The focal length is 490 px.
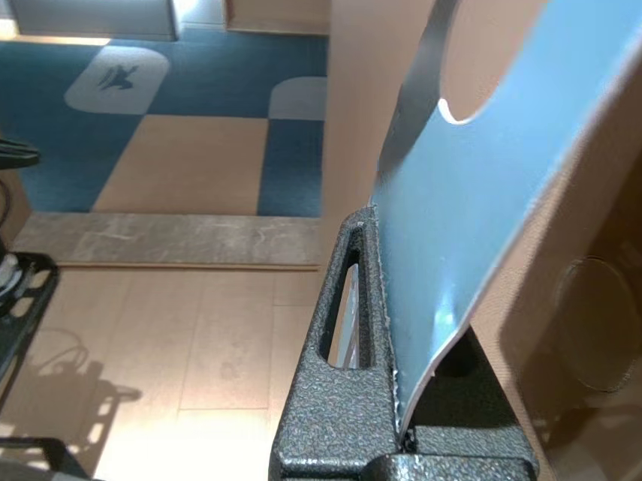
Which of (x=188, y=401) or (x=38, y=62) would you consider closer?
(x=188, y=401)

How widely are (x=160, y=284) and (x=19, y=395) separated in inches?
16.54

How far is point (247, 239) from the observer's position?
149.1 centimetres

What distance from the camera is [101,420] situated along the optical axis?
1.052 meters

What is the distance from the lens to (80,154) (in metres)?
1.874

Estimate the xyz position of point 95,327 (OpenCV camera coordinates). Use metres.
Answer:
(-0.577, 0.224, 1.247)

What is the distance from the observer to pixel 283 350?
3.913 ft

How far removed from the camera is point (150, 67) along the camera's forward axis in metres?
2.550

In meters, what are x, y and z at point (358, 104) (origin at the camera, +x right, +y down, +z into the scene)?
(0.047, -0.168, 0.601)

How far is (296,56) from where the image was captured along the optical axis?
269.1cm

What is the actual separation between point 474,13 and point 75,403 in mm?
1150

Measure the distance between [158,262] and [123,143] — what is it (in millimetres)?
753

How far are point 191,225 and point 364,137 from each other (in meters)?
1.084

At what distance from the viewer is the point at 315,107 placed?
220.8cm

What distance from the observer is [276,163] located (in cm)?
183.7

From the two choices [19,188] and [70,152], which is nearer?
[19,188]

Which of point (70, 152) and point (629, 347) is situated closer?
point (629, 347)
